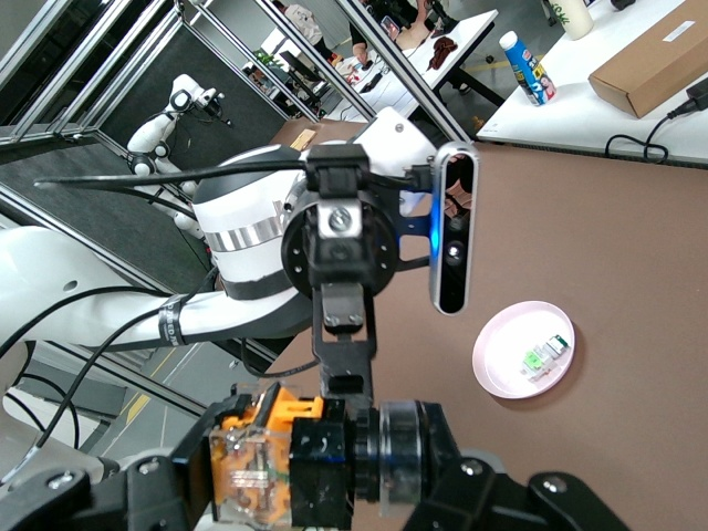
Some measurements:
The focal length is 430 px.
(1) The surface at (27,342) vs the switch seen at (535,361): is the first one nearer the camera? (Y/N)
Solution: Y.
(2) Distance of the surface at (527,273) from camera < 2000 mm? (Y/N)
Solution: Y.
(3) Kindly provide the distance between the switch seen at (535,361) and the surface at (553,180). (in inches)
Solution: Close to 17.8 in.
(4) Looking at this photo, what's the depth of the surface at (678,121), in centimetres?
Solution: I'd estimate 78.0 cm.
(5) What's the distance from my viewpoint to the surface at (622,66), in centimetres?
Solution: About 88.8 cm from the camera.
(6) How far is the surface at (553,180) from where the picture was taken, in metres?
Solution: Approximately 0.938 m.
